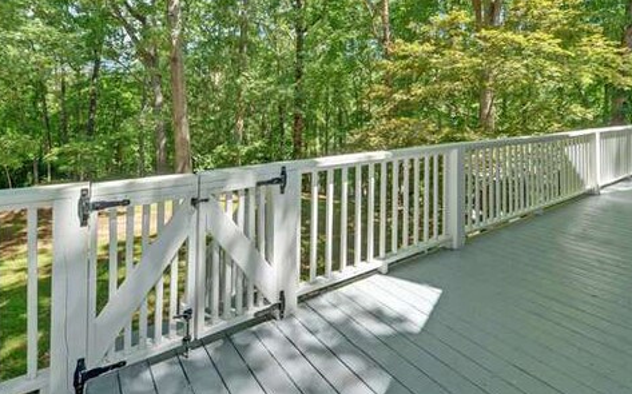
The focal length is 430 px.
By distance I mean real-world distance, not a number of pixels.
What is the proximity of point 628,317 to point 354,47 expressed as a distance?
10090 mm

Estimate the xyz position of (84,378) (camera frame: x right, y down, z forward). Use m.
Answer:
(-0.97, 0.76, 1.90)

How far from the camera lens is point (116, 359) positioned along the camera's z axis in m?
2.01

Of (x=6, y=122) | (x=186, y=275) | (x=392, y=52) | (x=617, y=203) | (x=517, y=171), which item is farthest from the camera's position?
(x=6, y=122)

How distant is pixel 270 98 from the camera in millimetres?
10620

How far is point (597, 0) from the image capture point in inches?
365

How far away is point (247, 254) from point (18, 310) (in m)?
3.40

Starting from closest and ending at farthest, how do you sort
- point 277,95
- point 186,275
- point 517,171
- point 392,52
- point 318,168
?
point 186,275 → point 318,168 → point 517,171 → point 392,52 → point 277,95

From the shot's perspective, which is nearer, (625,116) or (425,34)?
(425,34)

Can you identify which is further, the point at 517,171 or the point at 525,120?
the point at 525,120

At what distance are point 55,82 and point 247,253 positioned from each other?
46.7 ft

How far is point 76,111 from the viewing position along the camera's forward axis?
16658mm

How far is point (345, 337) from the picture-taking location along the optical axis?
92.1 inches

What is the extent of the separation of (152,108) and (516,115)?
30.6 feet

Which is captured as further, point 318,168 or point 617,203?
point 617,203

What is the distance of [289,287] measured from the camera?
2.59 meters

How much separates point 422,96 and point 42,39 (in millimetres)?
6149

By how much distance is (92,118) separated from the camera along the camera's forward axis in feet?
51.0

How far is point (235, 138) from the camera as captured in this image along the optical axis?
39.5ft

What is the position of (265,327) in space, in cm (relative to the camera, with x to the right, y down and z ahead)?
(-28, 73, 246)

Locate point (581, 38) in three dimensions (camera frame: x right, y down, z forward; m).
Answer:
(3.85, -2.30, 5.95)

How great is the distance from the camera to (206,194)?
2151mm

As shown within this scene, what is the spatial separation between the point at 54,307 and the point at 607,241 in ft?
13.9
